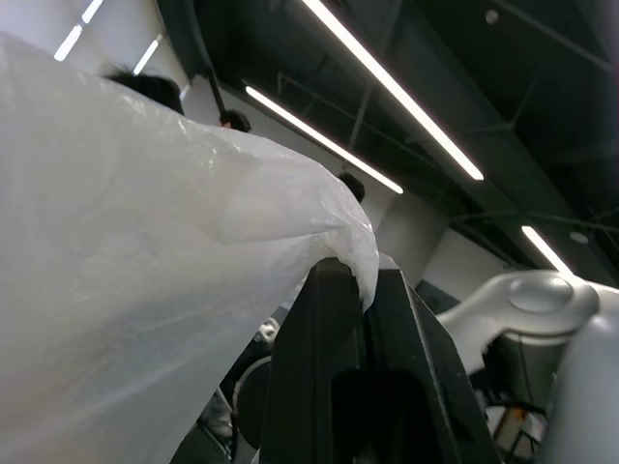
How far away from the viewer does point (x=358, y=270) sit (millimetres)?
78 millimetres.
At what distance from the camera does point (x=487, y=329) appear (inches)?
11.1 inches.
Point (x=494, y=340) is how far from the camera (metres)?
0.280 metres.
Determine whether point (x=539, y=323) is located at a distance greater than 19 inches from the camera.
No.
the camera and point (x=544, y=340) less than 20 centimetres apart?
No.
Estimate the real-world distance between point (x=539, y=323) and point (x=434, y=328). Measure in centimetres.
24.5 centimetres.
